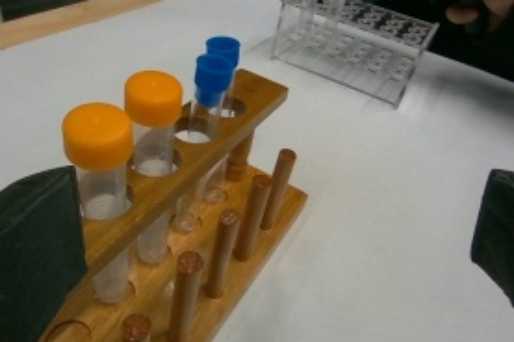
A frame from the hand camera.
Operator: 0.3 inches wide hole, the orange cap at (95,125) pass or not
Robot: nope
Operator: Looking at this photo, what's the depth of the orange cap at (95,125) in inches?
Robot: 4.8
